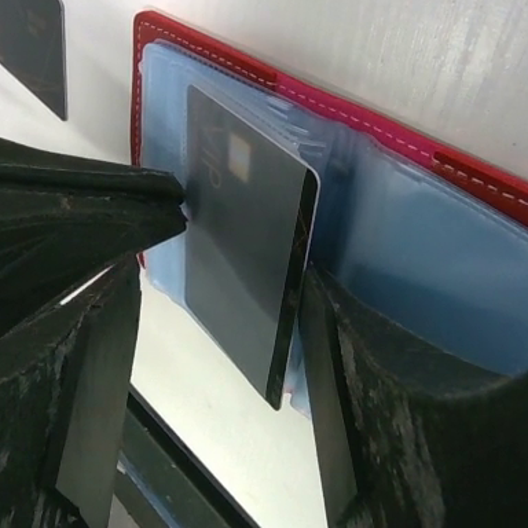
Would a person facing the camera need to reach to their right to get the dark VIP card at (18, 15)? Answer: yes
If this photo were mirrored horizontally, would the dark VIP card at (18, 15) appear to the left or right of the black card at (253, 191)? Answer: right
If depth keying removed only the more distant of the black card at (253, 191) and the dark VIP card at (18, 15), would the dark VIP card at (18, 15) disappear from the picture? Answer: yes
